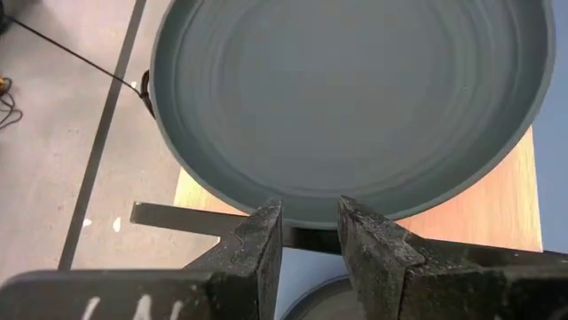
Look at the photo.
### I need to know if point (517, 236) is closer than 60 mm to the camera. Answer yes or no.
no

### I need to know if point (72, 106) is closer than 3000 mm to the camera. Answer yes or no.
yes

### I need to know if point (275, 268) is closer than 200 mm to the camera. Answer yes or no.
yes

### I need to know if point (98, 81) is closer than 2000 mm to the camera. Answer yes or no.
yes

### I need to know if point (510, 227) is closer than 300 mm to the camera. Answer yes or no.
yes

### I need to know if point (459, 208) is closer than 340 mm to the camera. Answer yes or no.
yes

### how far away is point (306, 278) from the camera in this shot
[mm] Just the number.
281

